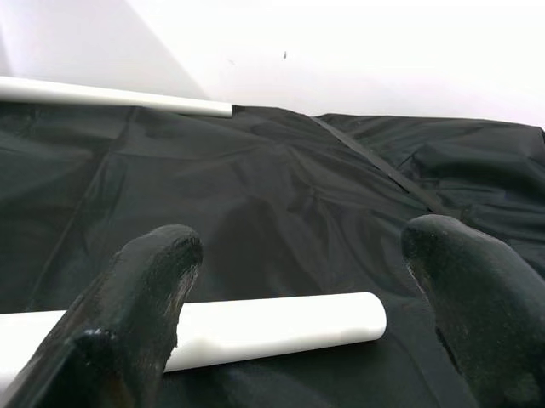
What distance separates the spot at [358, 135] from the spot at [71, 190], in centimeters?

43 centimeters.

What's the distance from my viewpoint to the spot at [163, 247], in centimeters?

8 centimeters.

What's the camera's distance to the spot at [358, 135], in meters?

0.57 meters.

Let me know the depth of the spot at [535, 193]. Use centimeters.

33 centimeters.

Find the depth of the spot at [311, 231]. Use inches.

10 inches.

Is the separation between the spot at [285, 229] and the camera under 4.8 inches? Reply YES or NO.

NO.

